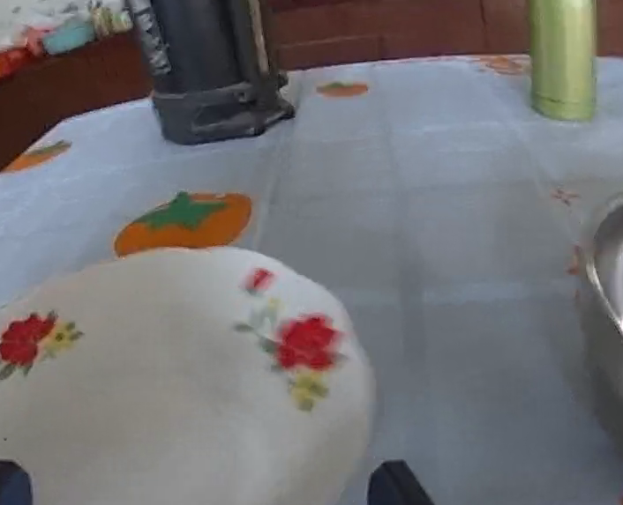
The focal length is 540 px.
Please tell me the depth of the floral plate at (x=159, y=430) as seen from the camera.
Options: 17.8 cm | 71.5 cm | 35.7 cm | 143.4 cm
17.8 cm

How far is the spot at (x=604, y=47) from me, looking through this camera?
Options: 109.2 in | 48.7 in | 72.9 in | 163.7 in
72.9 in

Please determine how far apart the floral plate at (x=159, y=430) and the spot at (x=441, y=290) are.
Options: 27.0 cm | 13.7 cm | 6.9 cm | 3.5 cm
13.7 cm

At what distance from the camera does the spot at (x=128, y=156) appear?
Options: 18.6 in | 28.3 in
18.6 in

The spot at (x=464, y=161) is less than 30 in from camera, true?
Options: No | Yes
Yes

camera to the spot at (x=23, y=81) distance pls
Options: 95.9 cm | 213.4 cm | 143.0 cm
213.4 cm

